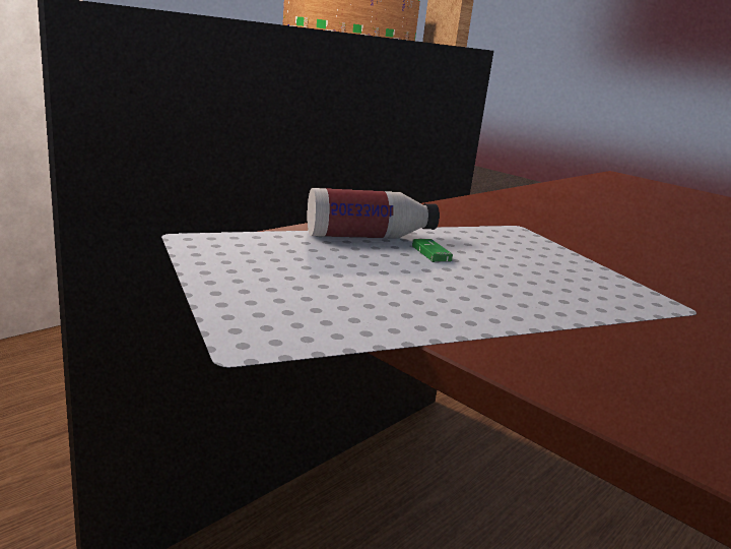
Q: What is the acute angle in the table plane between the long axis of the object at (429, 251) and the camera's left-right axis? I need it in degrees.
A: around 69°
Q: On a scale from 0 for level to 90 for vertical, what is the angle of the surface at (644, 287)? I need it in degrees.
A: around 1°
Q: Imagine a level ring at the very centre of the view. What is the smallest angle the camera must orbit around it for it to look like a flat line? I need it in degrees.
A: around 20°
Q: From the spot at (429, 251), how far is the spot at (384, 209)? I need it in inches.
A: around 3 inches
